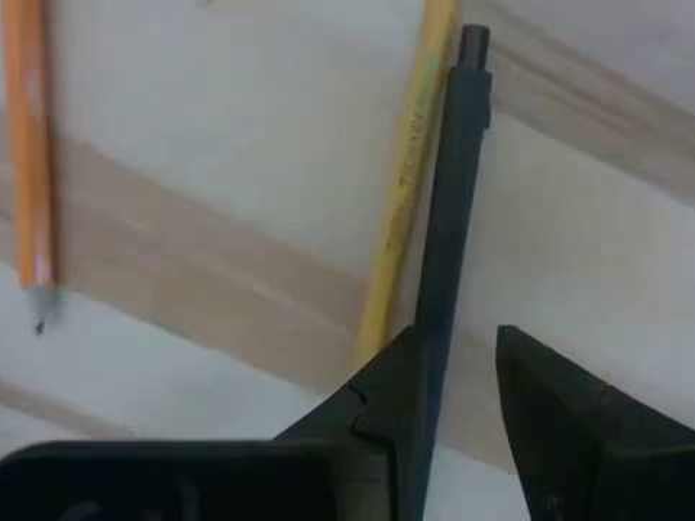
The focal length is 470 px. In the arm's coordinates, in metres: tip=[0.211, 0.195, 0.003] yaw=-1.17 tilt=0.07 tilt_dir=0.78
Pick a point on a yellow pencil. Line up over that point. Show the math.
Yellow pencil: pixel (404, 172)
Where the gripper would land: (459, 319)
Offset right in the picture ≈ -0.015 m
Offset up in the picture ≈ 0.037 m
Picture right, in the arm's axes = (cos(yaw), sin(yaw)) = (cos(-1.17), sin(-1.17)) = (0.390, -0.921)
Picture up, in the arm's axes = (-sin(yaw), cos(yaw)) = (0.921, 0.390)
Move = offset right · picture right + offset up · picture up = -0.015 · (0.390, -0.921) + 0.037 · (0.921, 0.390) = (0.028, 0.028) m
Target = tip + move = (0.211, 0.195) + (0.028, 0.028) = (0.239, 0.223) m
Length of the move = √(0.028² + 0.028²) = 0.040 m
Lined up already (within 0.02 m)? 0.040 ≥ 0.02, so no
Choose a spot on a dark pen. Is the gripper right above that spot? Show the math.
Dark pen: pixel (445, 217)
Where the gripper would land: (459, 319)
Offset right in the picture ≈ -0.004 m
Offset up in the picture ≈ 0.027 m
Picture right, in the arm's axes = (cos(yaw), sin(yaw)) = (cos(-1.17), sin(-1.17)) = (0.390, -0.921)
Picture up, in the arm's axes = (-sin(yaw), cos(yaw)) = (0.921, 0.390)
Move = offset right · picture right + offset up · picture up = -0.004 · (0.390, -0.921) + 0.027 · (0.921, 0.390) = (0.023, 0.014) m
Target = tip + move = (0.211, 0.195) + (0.023, 0.014) = (0.234, 0.209) m
Length of the move = √(0.023² + 0.014²) = 0.027 m
Lined up (within 0.02 m)? 0.027 ≥ 0.02, so no
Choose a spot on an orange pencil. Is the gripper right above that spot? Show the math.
Orange pencil: pixel (28, 159)
Where the gripper would land: (459, 319)
Offset right in the picture ≈ -0.109 m
Offset up in the picture ≈ 0.040 m
Picture right, in the arm's axes = (cos(yaw), sin(yaw)) = (cos(-1.17), sin(-1.17)) = (0.390, -0.921)
Picture up, in the arm's axes = (-sin(yaw), cos(yaw)) = (0.921, 0.390)
Move = offset right · picture right + offset up · picture up = -0.109 · (0.390, -0.921) + 0.040 · (0.921, 0.390) = (-0.006, 0.116) m
Target = tip + move = (0.211, 0.195) + (-0.006, 0.116) = (0.205, 0.311) m
Length of the move = √((-0.006)² + 0.116²) = 0.116 m
Lined up (within 0.02 m)? 0.116 ≥ 0.02, so no
